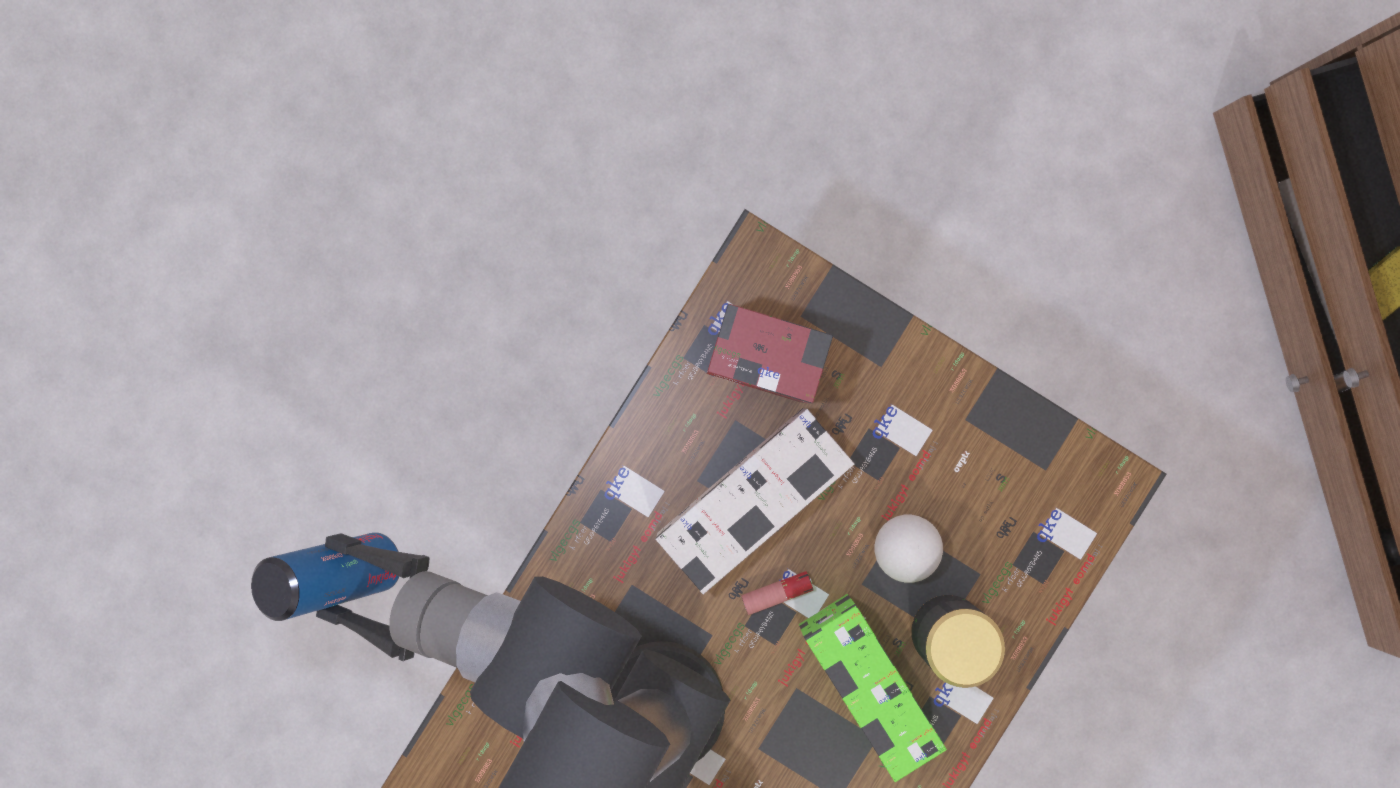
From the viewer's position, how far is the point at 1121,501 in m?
1.556

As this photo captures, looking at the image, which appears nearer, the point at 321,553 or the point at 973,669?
the point at 321,553

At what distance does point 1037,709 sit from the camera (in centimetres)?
237.3

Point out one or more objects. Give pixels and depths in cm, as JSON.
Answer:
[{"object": "box", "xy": [871, 687], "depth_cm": 146.7}, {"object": "battery", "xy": [777, 592], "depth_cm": 153.5}]

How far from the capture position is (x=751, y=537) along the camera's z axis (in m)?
1.484

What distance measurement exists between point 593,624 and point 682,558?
0.328 metres

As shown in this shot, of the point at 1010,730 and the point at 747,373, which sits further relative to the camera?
the point at 1010,730

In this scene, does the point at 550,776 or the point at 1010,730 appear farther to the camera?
the point at 1010,730

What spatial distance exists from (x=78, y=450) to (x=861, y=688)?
4.735 ft

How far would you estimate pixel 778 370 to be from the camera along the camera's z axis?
139.0cm

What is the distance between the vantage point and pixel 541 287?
2.372 metres

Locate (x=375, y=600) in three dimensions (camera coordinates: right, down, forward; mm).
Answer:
(-498, 317, 2372)

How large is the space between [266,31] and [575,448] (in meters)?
0.797

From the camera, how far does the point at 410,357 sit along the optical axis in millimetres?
2372

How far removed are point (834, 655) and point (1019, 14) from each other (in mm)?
1280

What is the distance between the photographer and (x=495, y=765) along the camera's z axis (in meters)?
1.556

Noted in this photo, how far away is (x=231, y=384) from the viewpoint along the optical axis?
2372 mm

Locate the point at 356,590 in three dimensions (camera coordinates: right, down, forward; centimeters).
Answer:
(-29.3, 16.8, 131.8)
